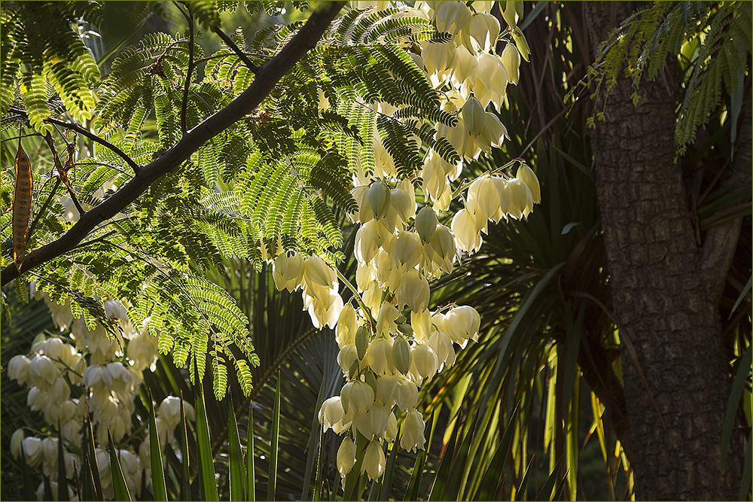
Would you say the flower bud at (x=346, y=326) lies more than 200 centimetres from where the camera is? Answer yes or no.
No
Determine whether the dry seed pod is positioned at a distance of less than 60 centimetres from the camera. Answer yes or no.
No
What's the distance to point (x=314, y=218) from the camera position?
110.2 centimetres
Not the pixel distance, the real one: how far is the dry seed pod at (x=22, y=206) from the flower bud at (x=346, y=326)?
38.2 centimetres
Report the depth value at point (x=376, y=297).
108.9 centimetres
